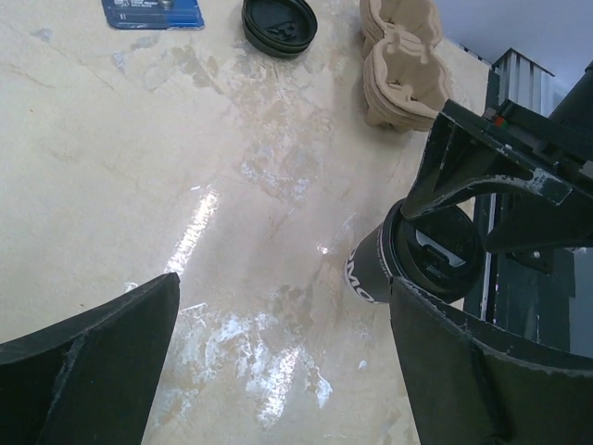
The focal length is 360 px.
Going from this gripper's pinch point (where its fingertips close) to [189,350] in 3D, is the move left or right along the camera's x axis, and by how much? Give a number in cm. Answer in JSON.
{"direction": "left", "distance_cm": 8.7}

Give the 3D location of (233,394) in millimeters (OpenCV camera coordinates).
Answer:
(-58, 143, 304)

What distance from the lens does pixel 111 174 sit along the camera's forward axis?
33.1 cm

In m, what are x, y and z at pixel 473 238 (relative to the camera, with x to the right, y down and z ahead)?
(0.140, 0.011, 0.293)

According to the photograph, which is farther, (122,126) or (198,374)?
(122,126)

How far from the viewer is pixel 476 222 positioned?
0.47 metres

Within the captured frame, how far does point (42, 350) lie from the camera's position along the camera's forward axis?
74mm

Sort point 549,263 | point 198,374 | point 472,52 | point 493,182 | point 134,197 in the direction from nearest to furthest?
point 493,182 → point 198,374 → point 134,197 → point 549,263 → point 472,52

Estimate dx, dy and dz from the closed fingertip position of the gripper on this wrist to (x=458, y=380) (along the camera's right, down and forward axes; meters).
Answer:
(0.045, 0.012, -0.064)

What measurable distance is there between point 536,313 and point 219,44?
0.50 meters

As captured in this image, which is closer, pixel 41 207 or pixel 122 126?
pixel 41 207

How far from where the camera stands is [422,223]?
0.28 meters

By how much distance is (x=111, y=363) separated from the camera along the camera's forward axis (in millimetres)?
94

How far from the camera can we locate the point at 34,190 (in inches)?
12.01

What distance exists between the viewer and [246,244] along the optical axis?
35.2 centimetres

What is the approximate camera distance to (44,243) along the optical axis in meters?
0.29

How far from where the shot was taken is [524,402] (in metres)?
0.06

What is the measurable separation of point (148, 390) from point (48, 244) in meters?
0.24

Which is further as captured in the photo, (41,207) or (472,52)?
(472,52)

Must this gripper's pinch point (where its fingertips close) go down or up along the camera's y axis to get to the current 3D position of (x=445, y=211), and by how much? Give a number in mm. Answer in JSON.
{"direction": "up", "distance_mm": 35}

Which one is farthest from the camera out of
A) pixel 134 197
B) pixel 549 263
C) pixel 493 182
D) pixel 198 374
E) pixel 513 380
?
pixel 549 263

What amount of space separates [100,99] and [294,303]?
27.6cm

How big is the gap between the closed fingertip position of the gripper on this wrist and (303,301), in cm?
21.1

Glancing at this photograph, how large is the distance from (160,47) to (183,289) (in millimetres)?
269

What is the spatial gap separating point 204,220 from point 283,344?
0.14m

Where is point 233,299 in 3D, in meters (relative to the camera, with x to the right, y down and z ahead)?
(-0.064, 0.068, 0.331)

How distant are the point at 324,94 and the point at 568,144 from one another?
0.31m
